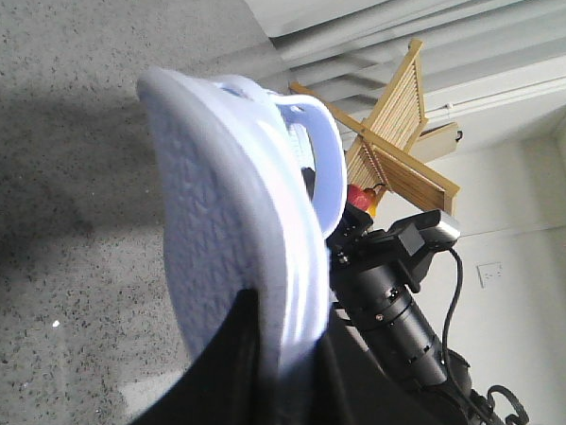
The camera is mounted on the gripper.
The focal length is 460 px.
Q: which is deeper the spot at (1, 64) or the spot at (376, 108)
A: spot at (376, 108)
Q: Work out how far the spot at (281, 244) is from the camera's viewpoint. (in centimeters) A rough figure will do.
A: 9
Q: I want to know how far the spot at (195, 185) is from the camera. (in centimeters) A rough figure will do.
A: 12
